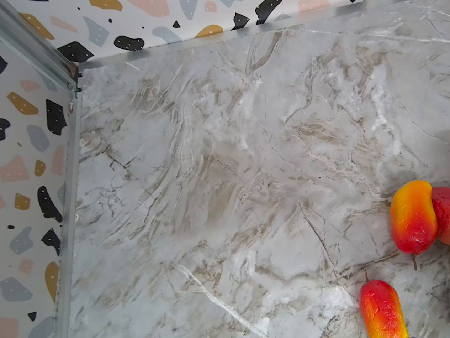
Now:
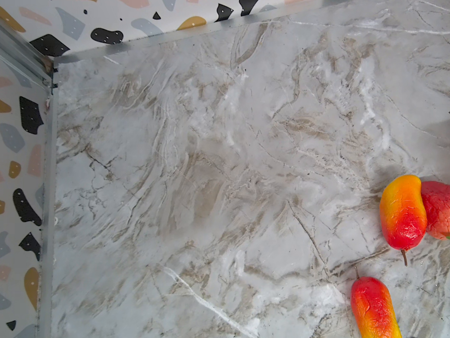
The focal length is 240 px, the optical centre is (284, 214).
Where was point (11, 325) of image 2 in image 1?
[32, 316]
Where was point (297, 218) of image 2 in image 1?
[308, 220]
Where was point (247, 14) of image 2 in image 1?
[262, 22]
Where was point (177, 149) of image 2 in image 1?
[193, 152]
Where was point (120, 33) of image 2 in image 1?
[141, 41]
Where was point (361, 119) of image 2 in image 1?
[372, 125]
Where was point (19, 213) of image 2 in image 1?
[42, 209]
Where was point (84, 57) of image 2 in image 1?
[107, 63]
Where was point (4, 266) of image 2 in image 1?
[27, 259]
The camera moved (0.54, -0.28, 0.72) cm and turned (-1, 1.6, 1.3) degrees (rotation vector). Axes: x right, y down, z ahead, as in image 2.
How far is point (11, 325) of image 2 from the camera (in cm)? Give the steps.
Match in image 1: (32, 316)
Lens distortion: small, but non-square pixels can throw off triangulation
Depth: about 30.8 cm
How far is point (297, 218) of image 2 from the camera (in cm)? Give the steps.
Match in image 1: (308, 220)
Lens distortion: small
Without the rotation = (308, 220) rotated by (1, -1.6, -1.3) degrees = (301, 215)
Disparity in x = 301 - 297 = 4 px, too small to triangulate
Depth: about 30.5 cm
